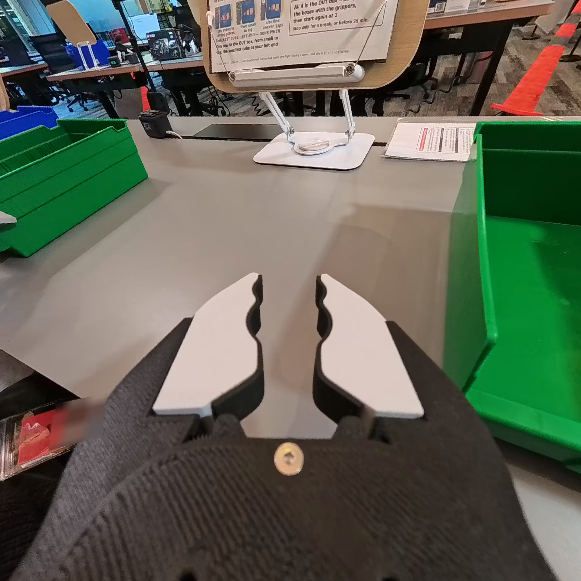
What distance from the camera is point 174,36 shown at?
1.729 m

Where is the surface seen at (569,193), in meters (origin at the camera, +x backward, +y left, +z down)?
(-0.266, -0.304, -0.105)

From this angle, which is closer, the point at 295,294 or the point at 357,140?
the point at 295,294

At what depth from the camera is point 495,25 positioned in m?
1.189

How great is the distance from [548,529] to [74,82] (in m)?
3.642

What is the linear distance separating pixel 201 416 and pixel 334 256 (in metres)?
0.261

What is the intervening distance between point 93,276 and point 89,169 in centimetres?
21.8

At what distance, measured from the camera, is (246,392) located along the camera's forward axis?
2.76 inches

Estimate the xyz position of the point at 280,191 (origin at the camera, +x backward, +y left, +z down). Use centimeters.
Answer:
(-41.9, 1.7, -17.1)

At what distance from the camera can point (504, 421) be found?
0.133m

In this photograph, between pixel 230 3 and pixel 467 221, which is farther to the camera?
pixel 230 3

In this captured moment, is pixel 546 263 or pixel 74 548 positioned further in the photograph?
pixel 546 263

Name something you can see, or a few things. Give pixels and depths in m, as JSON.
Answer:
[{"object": "sheet board", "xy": [301, 34], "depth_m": 0.336}, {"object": "blue bin", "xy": [25, 119], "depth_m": 0.621}, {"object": "bare grey table", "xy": [220, 226], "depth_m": 0.371}, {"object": "paper sheet", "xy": [430, 141], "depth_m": 0.474}]

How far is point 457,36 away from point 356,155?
1.594m

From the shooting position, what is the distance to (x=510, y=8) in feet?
3.532

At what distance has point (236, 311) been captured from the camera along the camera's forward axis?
99mm

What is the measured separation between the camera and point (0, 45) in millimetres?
3090

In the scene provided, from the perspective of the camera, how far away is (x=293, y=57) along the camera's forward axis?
0.349 metres
